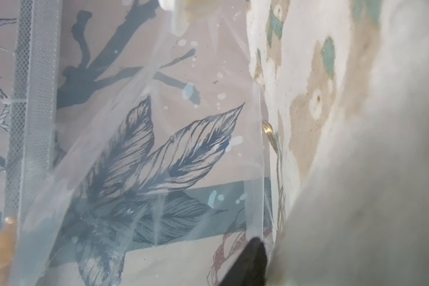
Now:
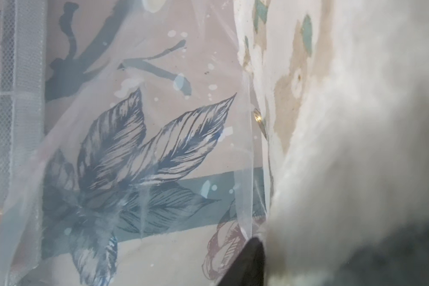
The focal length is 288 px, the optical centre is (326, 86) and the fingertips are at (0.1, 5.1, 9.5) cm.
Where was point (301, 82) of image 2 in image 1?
[320, 104]
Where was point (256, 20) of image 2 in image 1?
[270, 34]
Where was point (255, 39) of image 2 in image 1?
[269, 53]
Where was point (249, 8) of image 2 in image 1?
[263, 21]
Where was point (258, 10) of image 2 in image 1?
[273, 25]
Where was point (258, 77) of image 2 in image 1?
[270, 91]
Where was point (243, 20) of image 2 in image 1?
[255, 33]
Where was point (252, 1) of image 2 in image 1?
[266, 15]
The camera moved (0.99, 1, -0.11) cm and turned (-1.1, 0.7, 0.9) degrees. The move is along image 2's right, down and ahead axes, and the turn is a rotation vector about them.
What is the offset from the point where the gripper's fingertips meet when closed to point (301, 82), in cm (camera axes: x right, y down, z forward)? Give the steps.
In image 1: (320, 104)
Lens distortion: small, but non-square pixels can throw off triangulation
Estimated depth ≈ 14.5 cm
Right of the camera = (x - centre x) · depth / focal length = (301 - 326) · 14.5 / 288 = -1.3 cm
Down from the camera = (y - centre y) · depth / focal length = (82 - 86) · 14.5 / 288 = -0.2 cm
From the fingertips = (right, down, depth) - fingertips = (-1.3, -0.2, 14.5) - (0.1, 5.1, 9.5) = (-1.4, -5.3, 5.0) cm
If I closed now, would that point be between the fingertips? no
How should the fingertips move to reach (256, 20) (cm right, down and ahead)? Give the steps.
In image 1: (270, 34)
Lens distortion: small
Corrected for the turn = (270, 34) rotated by (1.1, -0.7, -0.9) degrees = (265, 29)
Disparity in x = 265 - 256 = 9 px, too small to triangulate
Estimated depth ≈ 26.7 cm
Right of the camera ≈ -6.5 cm
Down from the camera ≈ -5.7 cm
From the fingertips = (right, down, depth) - fingertips = (-6.5, -5.7, 26.7) - (0.1, 5.1, 9.5) = (-6.6, -10.8, 17.2) cm
If I closed now, would that point be between the fingertips? no
